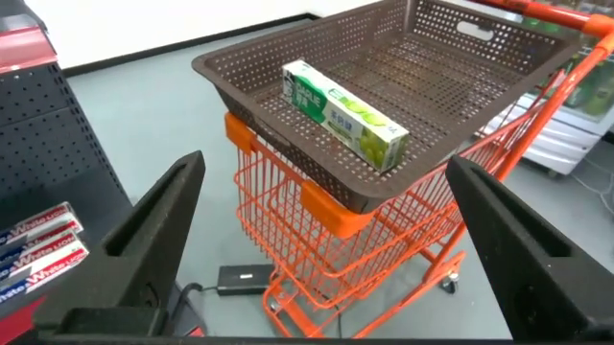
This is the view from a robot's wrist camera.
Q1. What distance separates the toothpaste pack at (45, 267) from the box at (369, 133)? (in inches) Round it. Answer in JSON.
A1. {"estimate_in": 24}

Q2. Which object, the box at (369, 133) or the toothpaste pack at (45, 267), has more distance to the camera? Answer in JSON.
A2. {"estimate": "toothpaste pack"}

